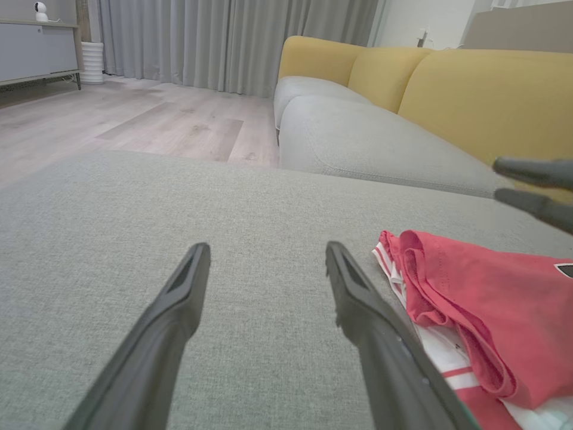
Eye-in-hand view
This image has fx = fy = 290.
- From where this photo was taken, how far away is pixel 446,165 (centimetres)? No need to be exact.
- Estimated at 74 cm.
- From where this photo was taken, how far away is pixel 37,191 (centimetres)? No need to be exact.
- Estimated at 31 cm.
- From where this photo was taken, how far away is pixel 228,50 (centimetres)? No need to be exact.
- Estimated at 342 cm.
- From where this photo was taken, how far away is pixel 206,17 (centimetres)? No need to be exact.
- Estimated at 324 cm.
